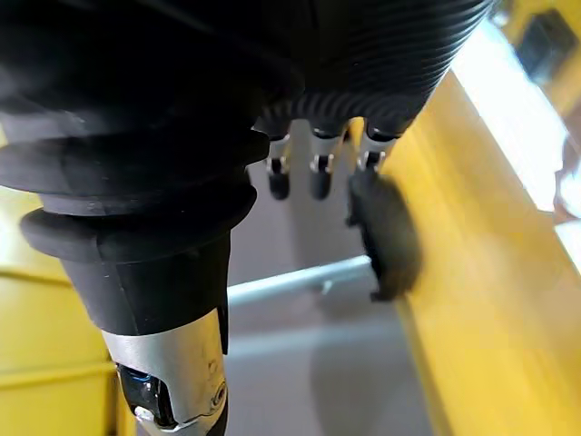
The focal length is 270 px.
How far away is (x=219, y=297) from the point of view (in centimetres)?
8.5

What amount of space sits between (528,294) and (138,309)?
0.265m

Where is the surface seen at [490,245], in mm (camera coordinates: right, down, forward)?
(172, 14, 229)

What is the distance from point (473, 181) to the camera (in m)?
0.245

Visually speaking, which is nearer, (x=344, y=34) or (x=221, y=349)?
(x=344, y=34)

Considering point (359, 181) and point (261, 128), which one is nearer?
point (261, 128)

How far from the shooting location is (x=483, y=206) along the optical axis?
0.779 feet

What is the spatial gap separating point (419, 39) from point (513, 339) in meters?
0.243

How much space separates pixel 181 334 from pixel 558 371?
26.0 cm

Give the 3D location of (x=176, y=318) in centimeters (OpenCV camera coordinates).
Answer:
(-3.0, 2.5, 7.6)

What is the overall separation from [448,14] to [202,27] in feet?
0.182

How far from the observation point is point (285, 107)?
8.2cm

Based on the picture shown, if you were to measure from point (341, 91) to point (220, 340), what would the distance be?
87mm

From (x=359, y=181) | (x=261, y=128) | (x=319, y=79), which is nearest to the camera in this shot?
(x=319, y=79)

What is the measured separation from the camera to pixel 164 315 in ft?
0.242

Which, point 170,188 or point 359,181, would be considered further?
point 359,181

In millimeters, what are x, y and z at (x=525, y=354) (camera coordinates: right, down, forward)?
(181, 94, 204)

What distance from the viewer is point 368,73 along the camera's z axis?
73mm

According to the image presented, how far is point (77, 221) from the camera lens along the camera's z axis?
0.186 ft

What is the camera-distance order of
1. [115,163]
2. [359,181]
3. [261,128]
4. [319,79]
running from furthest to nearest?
[359,181] → [261,128] → [319,79] → [115,163]

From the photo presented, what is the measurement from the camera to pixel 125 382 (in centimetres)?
8.4

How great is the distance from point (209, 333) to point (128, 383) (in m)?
0.029

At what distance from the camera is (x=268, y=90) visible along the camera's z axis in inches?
2.43
